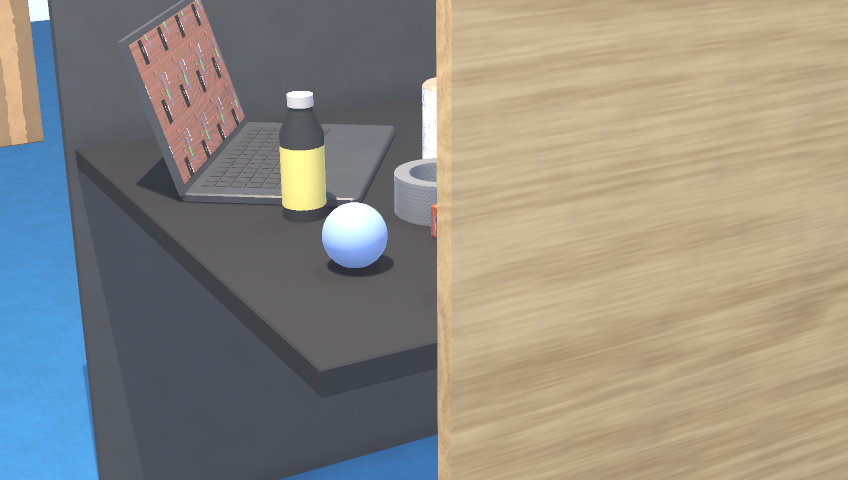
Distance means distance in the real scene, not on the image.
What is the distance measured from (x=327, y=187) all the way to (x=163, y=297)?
461 mm

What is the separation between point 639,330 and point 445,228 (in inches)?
7.89

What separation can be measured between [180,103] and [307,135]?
241mm

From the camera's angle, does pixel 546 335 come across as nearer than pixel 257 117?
Yes

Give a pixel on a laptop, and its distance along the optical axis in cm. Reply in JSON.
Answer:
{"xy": [219, 123], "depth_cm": 178.3}

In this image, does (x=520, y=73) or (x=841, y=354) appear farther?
(x=841, y=354)

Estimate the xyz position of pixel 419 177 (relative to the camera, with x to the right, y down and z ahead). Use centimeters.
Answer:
(-0.5, -7.5, 158.8)

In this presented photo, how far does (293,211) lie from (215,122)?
0.29m

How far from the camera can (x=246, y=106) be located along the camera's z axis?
193.7 cm

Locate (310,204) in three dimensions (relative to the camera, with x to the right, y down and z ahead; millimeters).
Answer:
(-131, -41, 1534)

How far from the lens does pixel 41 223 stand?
130.86 inches

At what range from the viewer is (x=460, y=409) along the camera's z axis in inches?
37.49

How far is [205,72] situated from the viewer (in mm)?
1782

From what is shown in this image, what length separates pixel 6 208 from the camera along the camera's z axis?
343.2 centimetres

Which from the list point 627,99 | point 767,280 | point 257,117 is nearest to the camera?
point 627,99

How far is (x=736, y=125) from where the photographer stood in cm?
100.0

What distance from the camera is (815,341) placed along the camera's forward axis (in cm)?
112.1

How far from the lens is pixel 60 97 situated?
1.80m
